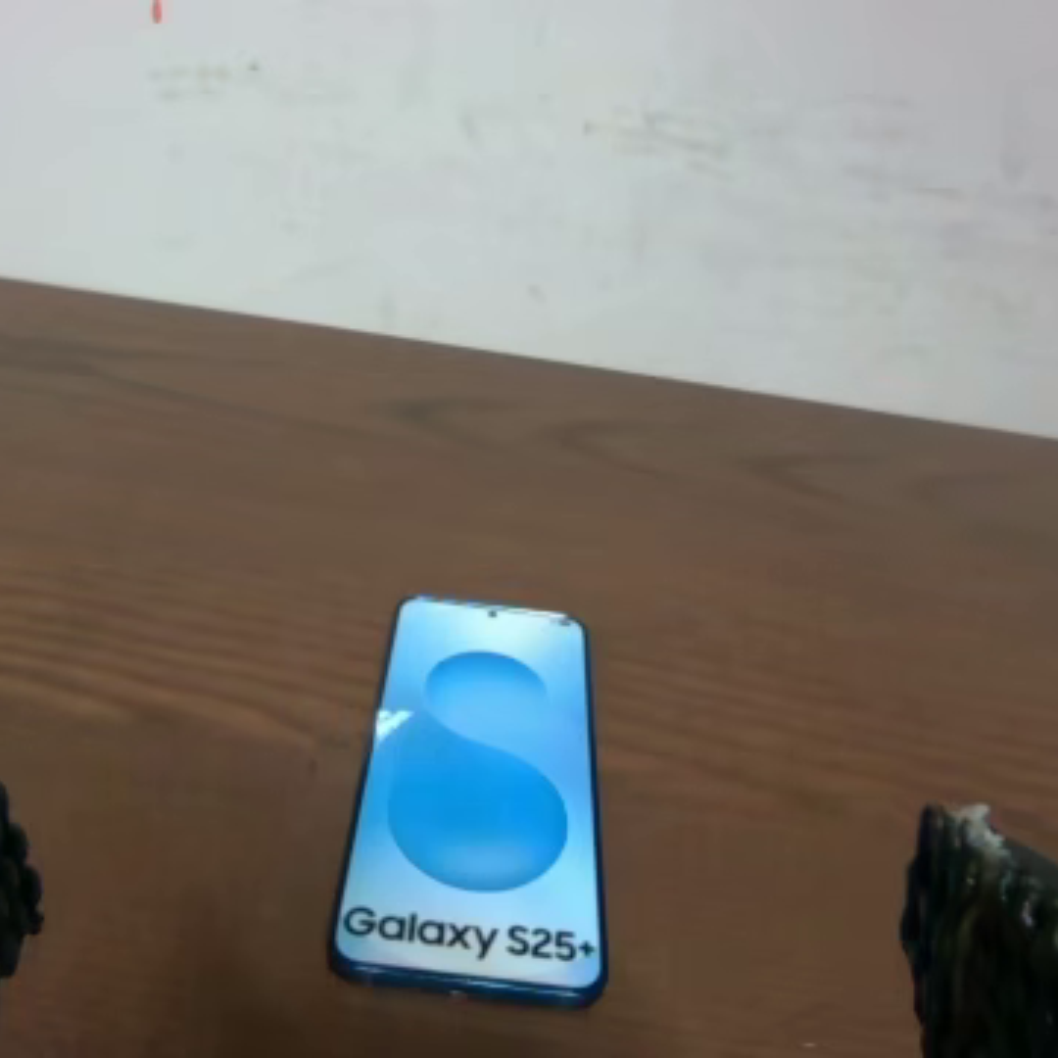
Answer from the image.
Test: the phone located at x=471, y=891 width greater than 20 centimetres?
No.
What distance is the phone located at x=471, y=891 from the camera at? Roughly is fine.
Approximately 27 centimetres.
